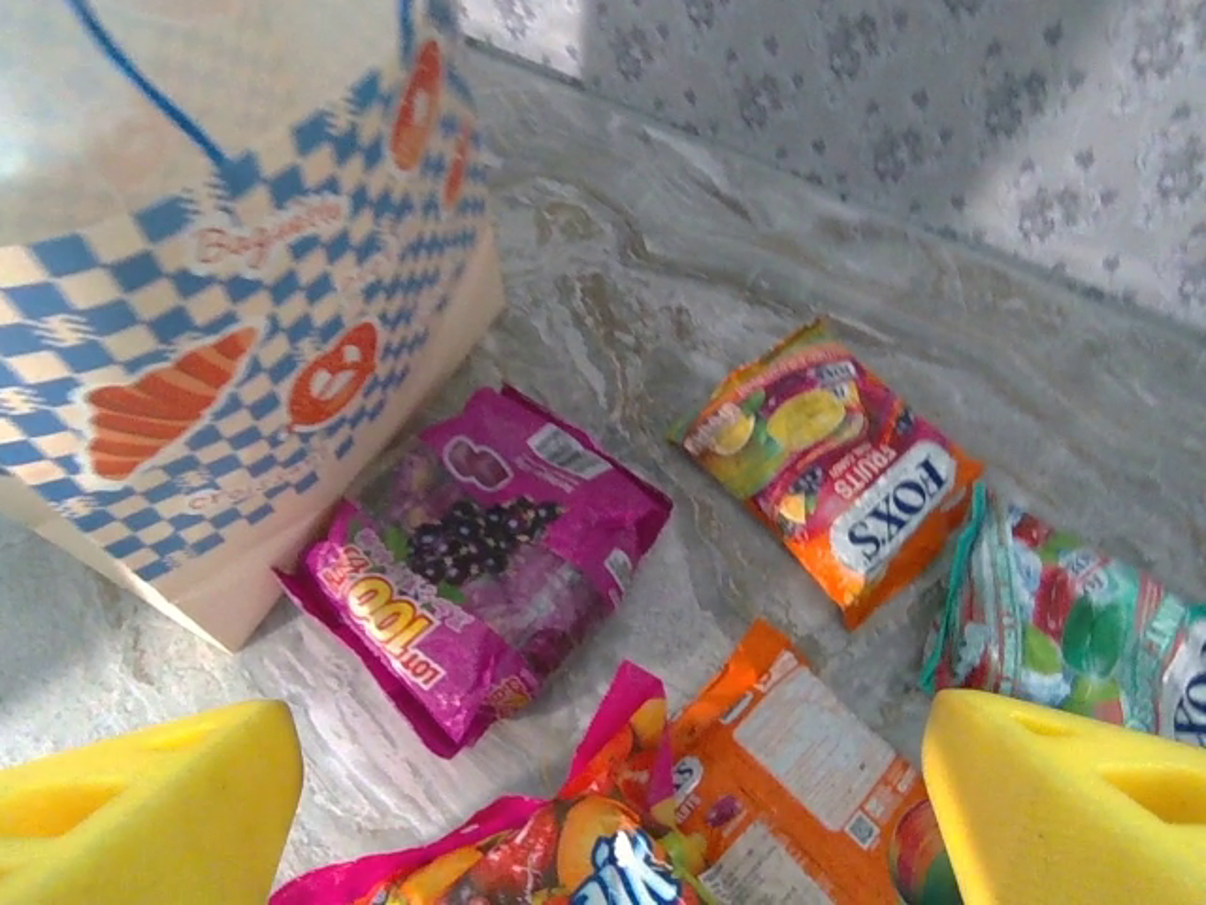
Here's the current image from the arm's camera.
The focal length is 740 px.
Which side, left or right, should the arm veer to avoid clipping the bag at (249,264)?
Right

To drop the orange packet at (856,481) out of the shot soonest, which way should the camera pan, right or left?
Left

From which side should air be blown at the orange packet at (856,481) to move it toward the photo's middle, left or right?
Right

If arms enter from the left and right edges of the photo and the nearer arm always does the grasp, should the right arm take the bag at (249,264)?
No

